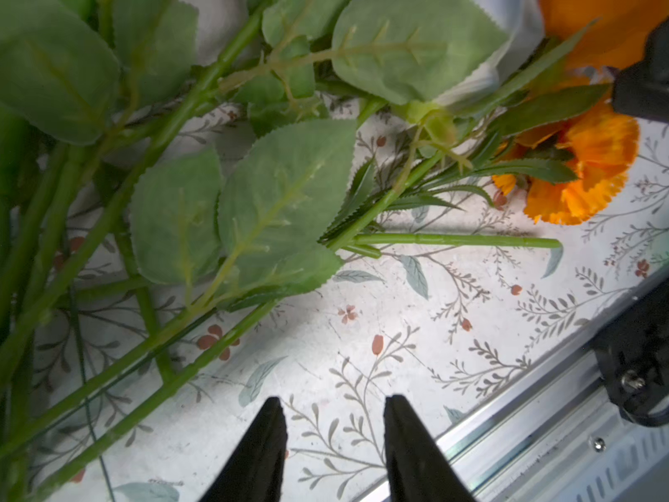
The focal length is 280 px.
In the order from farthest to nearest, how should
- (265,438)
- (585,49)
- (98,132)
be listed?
1. (585,49)
2. (98,132)
3. (265,438)

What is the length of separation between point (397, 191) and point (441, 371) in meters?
0.11

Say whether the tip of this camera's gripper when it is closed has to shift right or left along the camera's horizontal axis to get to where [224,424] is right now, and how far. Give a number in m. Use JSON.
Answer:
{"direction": "left", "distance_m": 0.054}

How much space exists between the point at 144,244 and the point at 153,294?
0.153ft

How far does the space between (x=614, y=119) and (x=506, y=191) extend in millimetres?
59

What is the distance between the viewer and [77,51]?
2.98 inches

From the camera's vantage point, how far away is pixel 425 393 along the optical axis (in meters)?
0.17

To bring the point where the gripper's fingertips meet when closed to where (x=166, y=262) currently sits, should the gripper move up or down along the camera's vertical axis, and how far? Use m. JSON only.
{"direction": "up", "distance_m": 0.047}

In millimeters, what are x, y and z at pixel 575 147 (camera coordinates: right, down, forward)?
(122, -49, 143)

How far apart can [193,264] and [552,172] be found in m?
0.18

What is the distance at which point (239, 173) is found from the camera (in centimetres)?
9.6

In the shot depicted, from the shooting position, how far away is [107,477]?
12.8 cm

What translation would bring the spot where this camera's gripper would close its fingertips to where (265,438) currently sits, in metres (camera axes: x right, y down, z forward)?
(-0.017, -0.004, -0.022)

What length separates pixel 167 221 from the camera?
94 mm

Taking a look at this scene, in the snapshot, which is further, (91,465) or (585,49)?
(585,49)

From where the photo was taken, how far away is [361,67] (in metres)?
0.11

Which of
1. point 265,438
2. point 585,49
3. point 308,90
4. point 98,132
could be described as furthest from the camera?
point 585,49

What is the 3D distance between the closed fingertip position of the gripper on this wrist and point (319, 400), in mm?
65

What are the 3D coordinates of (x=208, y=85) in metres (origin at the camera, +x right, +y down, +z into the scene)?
(-0.047, -0.057, 0.103)

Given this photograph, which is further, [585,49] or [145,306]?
[585,49]

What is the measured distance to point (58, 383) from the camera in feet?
0.40

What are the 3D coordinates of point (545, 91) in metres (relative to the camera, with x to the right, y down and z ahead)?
(0.119, -0.084, 0.159)

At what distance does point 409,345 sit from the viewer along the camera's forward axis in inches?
6.62

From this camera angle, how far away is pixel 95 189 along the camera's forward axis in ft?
0.40

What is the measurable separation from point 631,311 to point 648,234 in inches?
2.31

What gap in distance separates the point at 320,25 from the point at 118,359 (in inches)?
6.24

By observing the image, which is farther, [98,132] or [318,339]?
[318,339]
